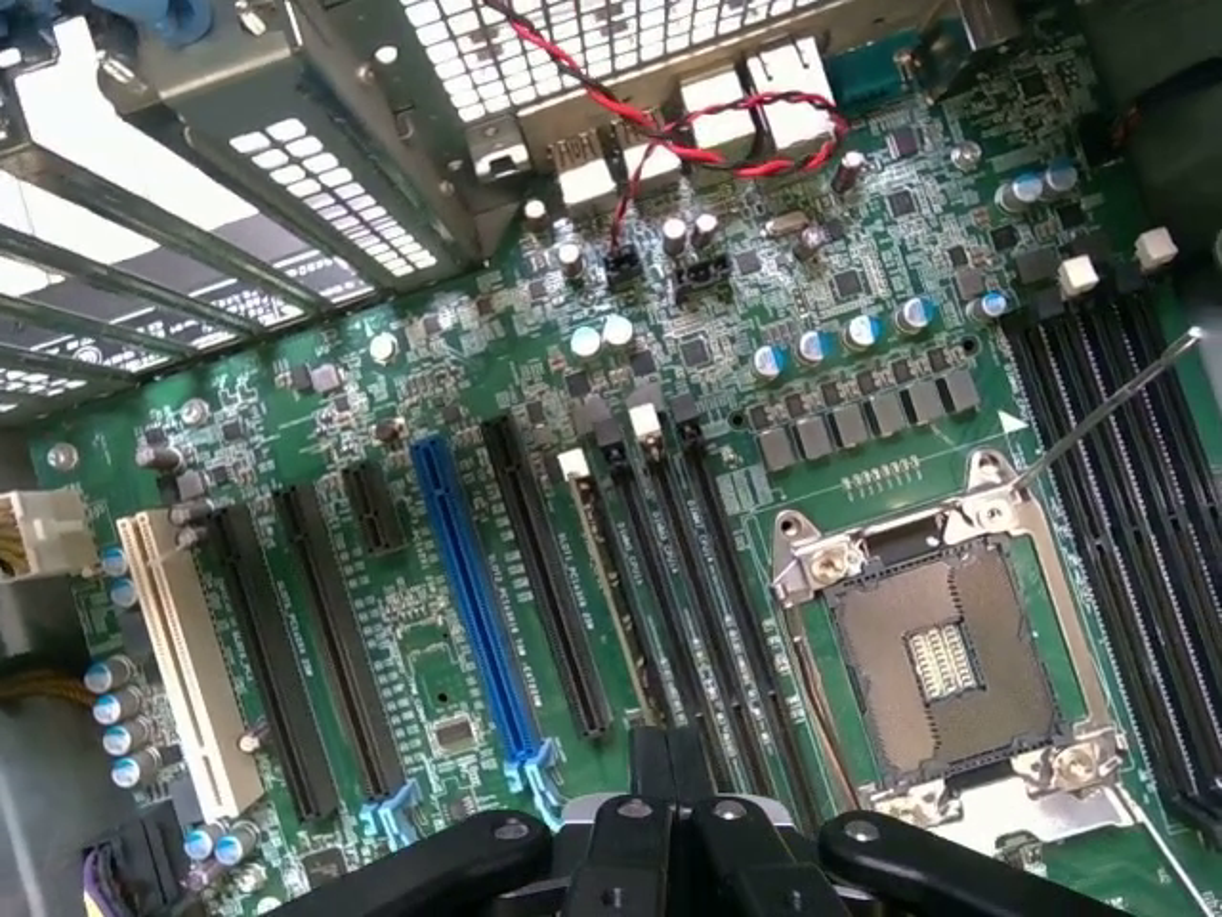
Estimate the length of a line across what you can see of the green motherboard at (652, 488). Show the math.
Real span ≈ 17.8 cm
Edges: (540, 235), (799, 820)
Span in pixels = √((799 − 540)² + (820 − 235)²) = 640 px
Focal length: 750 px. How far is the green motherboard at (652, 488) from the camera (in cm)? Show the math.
Distance = focal length × real span / span in pixels = 750 × 17.8 / 640 = 20.9 cm
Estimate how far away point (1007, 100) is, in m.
0.21
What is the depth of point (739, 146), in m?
0.19
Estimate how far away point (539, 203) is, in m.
0.20
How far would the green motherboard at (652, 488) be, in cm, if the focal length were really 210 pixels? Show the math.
Distance = focal length × real span / span in pixels = 210 × 17.8 / 640 = 5.8 cm
